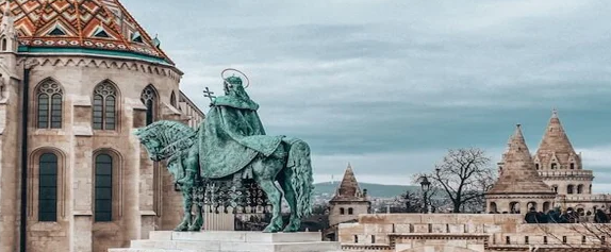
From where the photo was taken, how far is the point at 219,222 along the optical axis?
13.4 m

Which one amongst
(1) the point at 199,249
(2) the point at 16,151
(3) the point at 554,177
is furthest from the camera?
(3) the point at 554,177

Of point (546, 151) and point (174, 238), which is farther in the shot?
point (546, 151)

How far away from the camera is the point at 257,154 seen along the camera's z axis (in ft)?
39.1

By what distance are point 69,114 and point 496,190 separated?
21.4 meters

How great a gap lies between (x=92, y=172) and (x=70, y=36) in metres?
5.43

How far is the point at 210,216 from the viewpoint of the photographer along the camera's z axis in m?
15.0

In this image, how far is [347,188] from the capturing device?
57.4 metres

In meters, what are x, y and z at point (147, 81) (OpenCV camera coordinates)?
(-6.32, -1.79, 34.20)

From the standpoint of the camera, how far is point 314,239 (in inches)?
473

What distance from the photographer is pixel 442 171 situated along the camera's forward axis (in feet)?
195

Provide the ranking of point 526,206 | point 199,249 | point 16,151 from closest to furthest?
point 199,249 < point 16,151 < point 526,206

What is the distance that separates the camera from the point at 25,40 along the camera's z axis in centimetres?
3302

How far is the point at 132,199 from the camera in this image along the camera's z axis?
33.0 meters

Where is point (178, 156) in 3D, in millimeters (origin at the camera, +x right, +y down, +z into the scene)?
(-1903, 461, 12759)

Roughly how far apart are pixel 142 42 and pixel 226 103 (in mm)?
23742

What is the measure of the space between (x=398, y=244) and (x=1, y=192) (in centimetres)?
1482

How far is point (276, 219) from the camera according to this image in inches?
460

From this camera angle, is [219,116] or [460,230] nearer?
[219,116]

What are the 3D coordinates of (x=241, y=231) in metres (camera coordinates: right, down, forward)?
(-0.90, 1.47, 11.88)

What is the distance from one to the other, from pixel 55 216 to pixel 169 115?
609 centimetres

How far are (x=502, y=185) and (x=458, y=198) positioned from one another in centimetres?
802

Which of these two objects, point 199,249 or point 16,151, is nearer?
point 199,249
